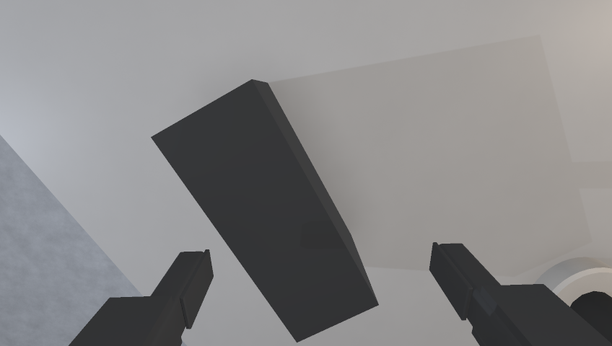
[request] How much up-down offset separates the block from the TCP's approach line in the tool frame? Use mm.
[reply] 15 mm up
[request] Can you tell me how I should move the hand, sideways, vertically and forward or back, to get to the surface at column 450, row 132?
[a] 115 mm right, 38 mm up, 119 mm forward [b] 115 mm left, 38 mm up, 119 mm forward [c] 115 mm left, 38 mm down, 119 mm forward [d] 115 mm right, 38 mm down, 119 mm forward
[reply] [a] 115 mm right, 38 mm up, 119 mm forward
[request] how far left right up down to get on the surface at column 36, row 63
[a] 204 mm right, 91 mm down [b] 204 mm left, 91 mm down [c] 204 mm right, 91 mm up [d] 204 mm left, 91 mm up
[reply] [d] 204 mm left, 91 mm up
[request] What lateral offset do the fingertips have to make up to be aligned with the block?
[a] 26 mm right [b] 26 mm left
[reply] [b] 26 mm left
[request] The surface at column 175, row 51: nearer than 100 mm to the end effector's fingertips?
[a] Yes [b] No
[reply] [b] No
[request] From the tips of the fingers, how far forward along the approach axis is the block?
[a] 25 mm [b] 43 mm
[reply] [a] 25 mm
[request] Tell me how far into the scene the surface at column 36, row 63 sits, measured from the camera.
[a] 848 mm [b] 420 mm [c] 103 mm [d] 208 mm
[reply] [d] 208 mm
